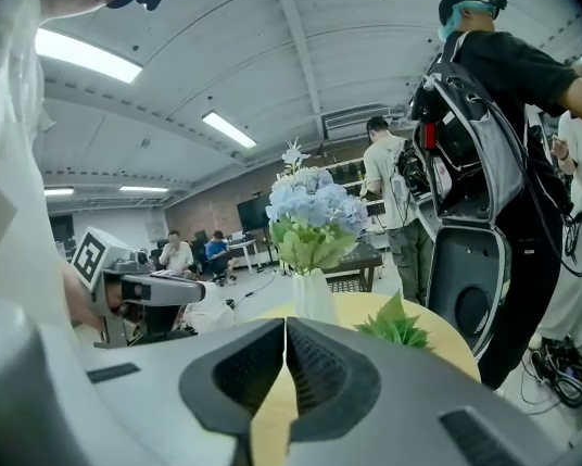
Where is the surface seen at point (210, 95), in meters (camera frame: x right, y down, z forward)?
(-1.061, -1.835, 1.688)

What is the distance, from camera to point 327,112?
2455 millimetres

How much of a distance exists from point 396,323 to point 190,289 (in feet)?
1.113

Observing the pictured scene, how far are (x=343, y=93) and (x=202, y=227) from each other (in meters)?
4.648

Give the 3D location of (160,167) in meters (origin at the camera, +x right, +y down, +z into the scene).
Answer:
(-2.949, -1.502, 3.022)

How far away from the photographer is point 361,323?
15.08 inches

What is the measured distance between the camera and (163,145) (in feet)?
7.645

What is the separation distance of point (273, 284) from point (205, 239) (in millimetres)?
2809

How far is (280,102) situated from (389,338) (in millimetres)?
3069

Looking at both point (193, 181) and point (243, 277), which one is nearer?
point (243, 277)

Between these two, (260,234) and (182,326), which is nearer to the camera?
(182,326)

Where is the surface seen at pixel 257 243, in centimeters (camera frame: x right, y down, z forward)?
(-82.3, 26.7, 402.8)

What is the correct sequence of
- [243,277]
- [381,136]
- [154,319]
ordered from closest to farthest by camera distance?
1. [154,319]
2. [381,136]
3. [243,277]

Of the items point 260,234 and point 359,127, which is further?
point 260,234

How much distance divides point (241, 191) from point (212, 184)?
0.977 metres

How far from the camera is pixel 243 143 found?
2.668 m

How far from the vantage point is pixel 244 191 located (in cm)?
406.9

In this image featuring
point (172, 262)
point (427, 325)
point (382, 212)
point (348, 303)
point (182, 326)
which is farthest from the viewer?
point (382, 212)

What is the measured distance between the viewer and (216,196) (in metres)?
4.292

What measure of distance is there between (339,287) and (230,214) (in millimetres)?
3607

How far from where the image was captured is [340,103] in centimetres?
247.7

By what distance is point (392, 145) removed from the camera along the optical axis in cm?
107.9

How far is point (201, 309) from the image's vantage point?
152.2cm
